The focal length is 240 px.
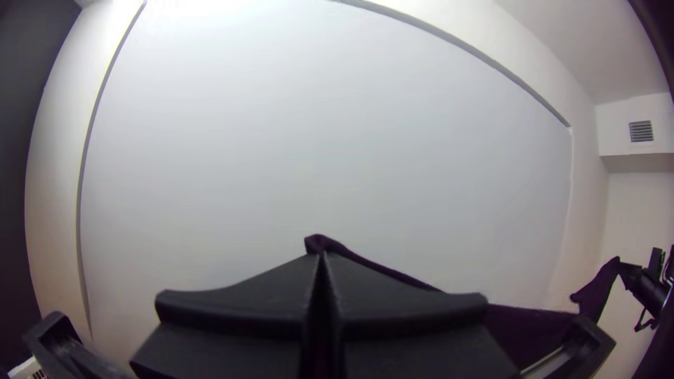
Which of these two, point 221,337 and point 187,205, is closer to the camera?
point 221,337

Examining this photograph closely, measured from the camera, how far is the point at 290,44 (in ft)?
1.48

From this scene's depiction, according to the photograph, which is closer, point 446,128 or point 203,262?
point 203,262

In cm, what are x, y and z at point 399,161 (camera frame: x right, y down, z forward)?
(17.1, -7.1, 49.6)

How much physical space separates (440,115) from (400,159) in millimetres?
163

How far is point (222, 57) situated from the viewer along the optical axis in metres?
0.43

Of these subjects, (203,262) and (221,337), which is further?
(203,262)

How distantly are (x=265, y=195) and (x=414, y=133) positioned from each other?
34.7cm

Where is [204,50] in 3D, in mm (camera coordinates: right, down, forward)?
(-258, -323, 428)

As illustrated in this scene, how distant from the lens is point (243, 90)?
0.45 meters

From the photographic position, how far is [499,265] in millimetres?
539

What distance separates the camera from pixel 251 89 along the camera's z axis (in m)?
0.45

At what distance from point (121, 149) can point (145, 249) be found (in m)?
0.24

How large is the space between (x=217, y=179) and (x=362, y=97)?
0.35 meters

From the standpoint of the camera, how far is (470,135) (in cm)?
51.4

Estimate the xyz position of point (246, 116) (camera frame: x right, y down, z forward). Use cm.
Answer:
(-14.7, -15.7, 45.5)

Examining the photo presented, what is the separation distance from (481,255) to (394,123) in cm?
41.8

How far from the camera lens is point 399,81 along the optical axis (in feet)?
1.60

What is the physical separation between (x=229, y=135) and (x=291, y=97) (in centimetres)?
14.7

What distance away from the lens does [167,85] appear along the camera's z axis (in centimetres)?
42.3

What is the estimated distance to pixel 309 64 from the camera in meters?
0.46
